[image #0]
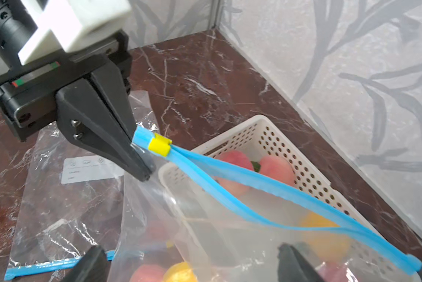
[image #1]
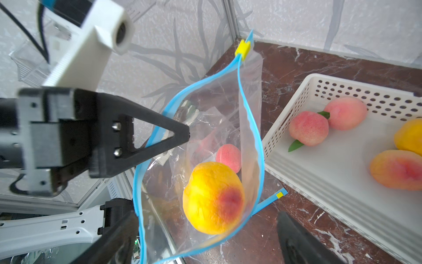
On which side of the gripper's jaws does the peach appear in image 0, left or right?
Right

